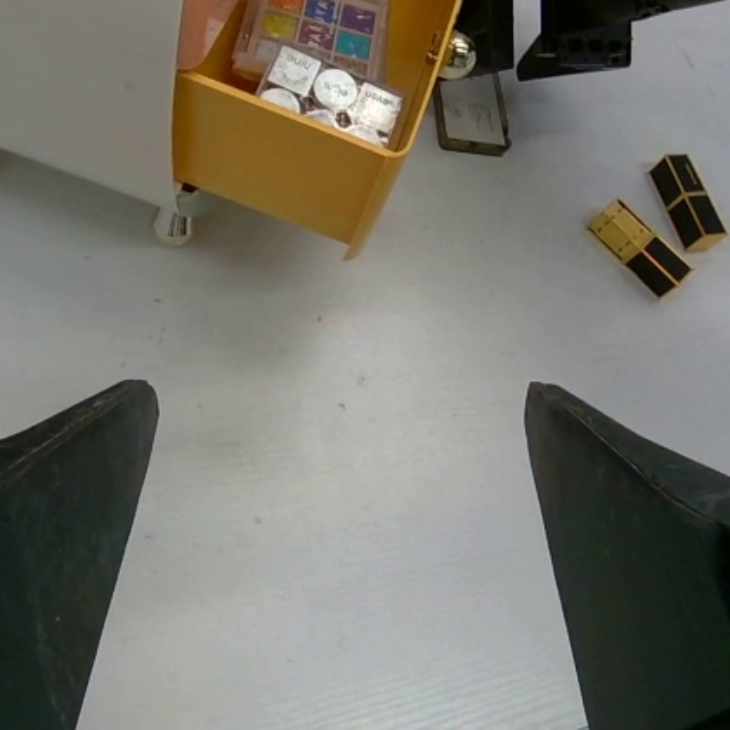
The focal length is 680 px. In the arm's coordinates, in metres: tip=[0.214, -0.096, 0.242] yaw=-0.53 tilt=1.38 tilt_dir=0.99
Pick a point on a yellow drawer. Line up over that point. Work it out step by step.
Yellow drawer: at (245, 149)
Going straight down, the gripper lands at: (226, 555)
Offset right in the picture ≈ -0.022 m, ignoring height (the point only appears right of the landing spot because of the viewpoint)
Offset up in the picture ≈ 0.132 m
Picture right, in the arm's axes = (cos(yaw), sin(yaw)) = (cos(-0.53), sin(-0.53)) = (0.863, -0.506)
Picture up, in the arm's axes = (-sin(yaw), cos(yaw)) = (0.506, 0.863)
Move = offset right × picture right + offset up × picture up = -0.022 × (0.863, -0.506) + 0.132 × (0.506, 0.863) = (0.048, 0.125) m
New position = tip + move = (0.214, -0.096) + (0.048, 0.125) = (0.262, 0.029) m
Length of the move = √(0.048² + 0.125²) = 0.134 m
Lined up before moving (within 0.02 m)? 0.134 ≥ 0.02, so no
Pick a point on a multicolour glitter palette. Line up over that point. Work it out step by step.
Multicolour glitter palette: at (333, 18)
Going straight down, the gripper lands at: (226, 555)
Offset right in the picture ≈ 0.016 m
Offset up in the picture ≈ 0.247 m
Picture right, in the arm's axes = (cos(yaw), sin(yaw)) = (cos(-0.53), sin(-0.53)) = (0.863, -0.506)
Picture up, in the arm's axes = (-sin(yaw), cos(yaw)) = (0.506, 0.863)
Move = offset right × picture right + offset up × picture up = 0.016 × (0.863, -0.506) + 0.247 × (0.506, 0.863) = (0.139, 0.205) m
New position = tip + move = (0.214, -0.096) + (0.139, 0.205) = (0.353, 0.109) m
Length of the move = √(0.139² + 0.205²) = 0.248 m
Lined up before moving (within 0.02 m)? 0.248 ≥ 0.02, so no
